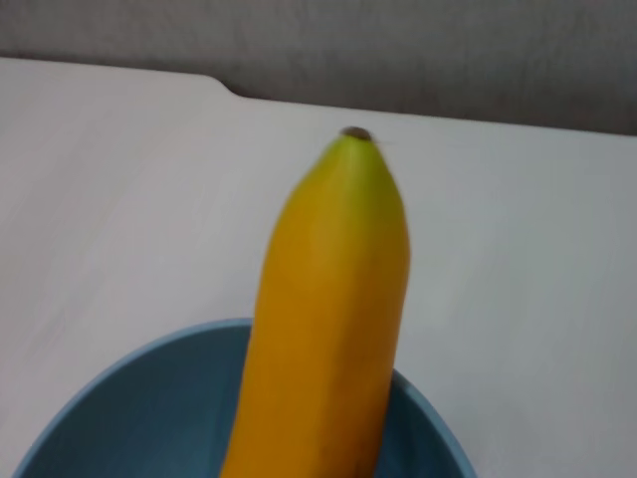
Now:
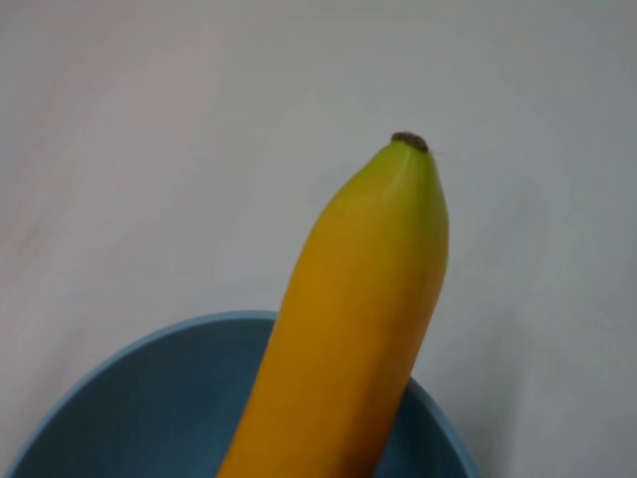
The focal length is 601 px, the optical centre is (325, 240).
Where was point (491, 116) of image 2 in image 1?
[517, 309]
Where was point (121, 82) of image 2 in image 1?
[165, 193]
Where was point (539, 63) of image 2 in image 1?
[566, 265]
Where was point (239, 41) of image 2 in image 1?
[284, 177]
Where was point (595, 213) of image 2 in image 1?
[607, 435]
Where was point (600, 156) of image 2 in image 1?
[616, 376]
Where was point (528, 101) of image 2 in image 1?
[552, 301]
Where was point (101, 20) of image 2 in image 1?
[151, 123]
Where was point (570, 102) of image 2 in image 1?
[592, 312]
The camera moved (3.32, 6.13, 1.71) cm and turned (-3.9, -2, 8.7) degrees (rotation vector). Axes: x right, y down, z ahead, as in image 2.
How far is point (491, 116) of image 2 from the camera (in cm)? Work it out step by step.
Match in image 1: (517, 309)
Lens distortion: small
With the camera's turn undone = (517, 309) rotated by (3.9, 2, -8.7) degrees = (545, 237)
Disparity in y = 237 − 116 = 121 px
Pixels from centre = 237 − 240 = -3 px
Depth = (focal length × move down − pixels from centre × move ahead) ÷ disparity = (601 × 6.13 − (-3) × 1.71) ÷ 121 = (3684.13 − (-5.13)) ÷ 121 = 3689.26 ÷ 121 = 30.5 cm
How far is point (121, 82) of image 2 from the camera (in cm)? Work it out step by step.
Match in image 1: (165, 193)
Lens distortion: small
With the camera's turn undone = (165, 193) rotated by (3.9, 2, -8.7) degrees = (178, 176)
Disparity in y = 176 − 82 = 94 px
Pixels from centre = 176 − 240 = -64 px
Depth = (focal length × move down − pixels from centre × move ahead) ÷ disparity = (601 × 6.13 − (-64) × 1.71) ÷ 94 = (3684.13 − (-109.44)) ÷ 94 = 3793.57 ÷ 94 = 40.4 cm
